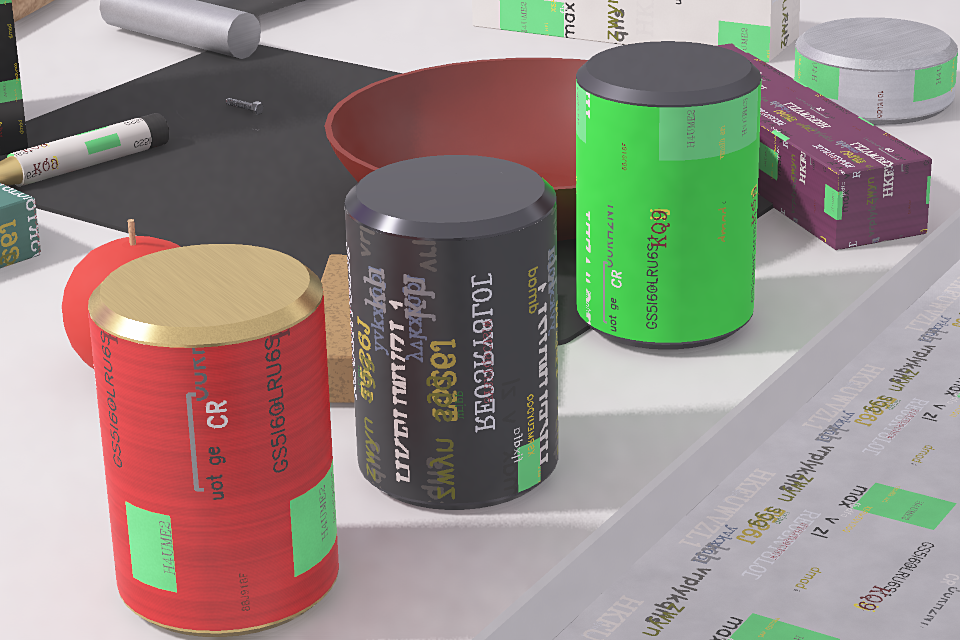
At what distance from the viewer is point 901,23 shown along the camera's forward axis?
1183mm

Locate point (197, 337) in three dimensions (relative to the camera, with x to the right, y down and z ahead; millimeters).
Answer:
(-85, 5, 659)

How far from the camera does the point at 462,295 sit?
0.740m

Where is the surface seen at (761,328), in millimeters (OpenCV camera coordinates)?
(117, 4, 913)

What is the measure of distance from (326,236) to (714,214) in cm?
21.8

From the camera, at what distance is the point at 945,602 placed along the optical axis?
201.7 cm

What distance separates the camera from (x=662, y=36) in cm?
126.2

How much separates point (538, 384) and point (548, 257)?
4.6cm

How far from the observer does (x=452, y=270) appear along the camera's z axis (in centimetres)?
73.6

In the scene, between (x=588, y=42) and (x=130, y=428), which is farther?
(x=588, y=42)

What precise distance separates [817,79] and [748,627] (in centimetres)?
93.7

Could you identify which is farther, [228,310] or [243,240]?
[243,240]

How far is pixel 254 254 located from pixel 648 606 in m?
1.360

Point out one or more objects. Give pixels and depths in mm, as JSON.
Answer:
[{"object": "can", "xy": [216, 437], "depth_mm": 672}]

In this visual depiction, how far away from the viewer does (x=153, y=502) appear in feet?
2.249

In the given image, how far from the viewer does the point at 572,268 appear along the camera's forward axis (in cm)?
97.0

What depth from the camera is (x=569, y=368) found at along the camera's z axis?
2.894 feet

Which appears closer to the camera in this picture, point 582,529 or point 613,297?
point 582,529
